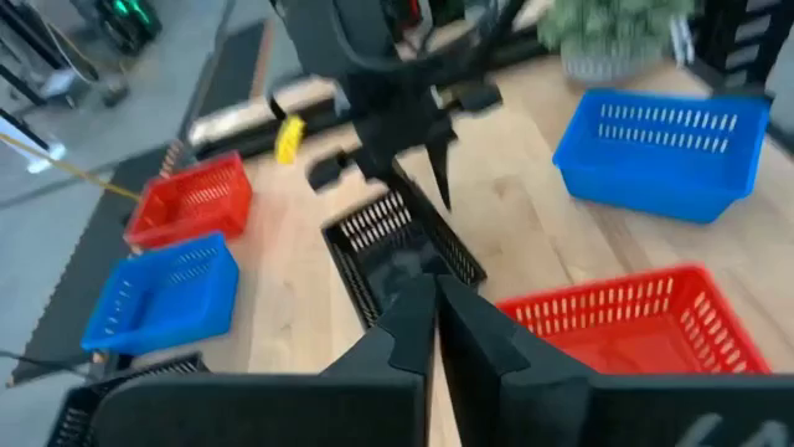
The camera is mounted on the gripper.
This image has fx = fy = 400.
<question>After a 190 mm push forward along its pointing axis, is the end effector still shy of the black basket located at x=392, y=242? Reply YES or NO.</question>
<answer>YES</answer>
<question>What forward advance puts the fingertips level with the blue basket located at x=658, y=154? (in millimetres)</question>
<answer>321</answer>
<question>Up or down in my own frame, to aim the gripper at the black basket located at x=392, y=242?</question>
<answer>down</answer>
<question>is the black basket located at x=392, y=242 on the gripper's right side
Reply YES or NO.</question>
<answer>NO</answer>
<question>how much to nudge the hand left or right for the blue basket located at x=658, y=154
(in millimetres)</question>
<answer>257 right</answer>
